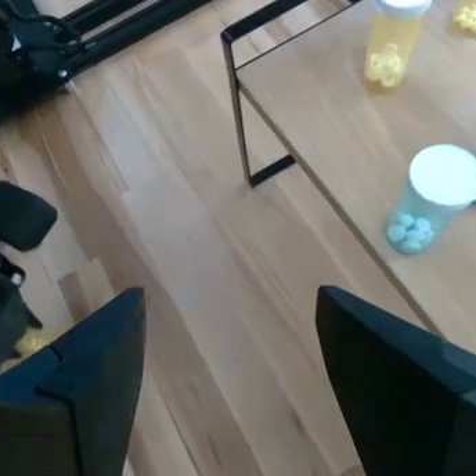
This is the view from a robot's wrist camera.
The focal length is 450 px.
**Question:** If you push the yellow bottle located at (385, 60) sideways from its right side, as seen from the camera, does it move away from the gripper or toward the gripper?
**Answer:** toward the gripper

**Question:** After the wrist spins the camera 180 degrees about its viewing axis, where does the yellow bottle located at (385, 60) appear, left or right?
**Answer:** left

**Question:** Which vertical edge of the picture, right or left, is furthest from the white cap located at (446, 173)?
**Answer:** left

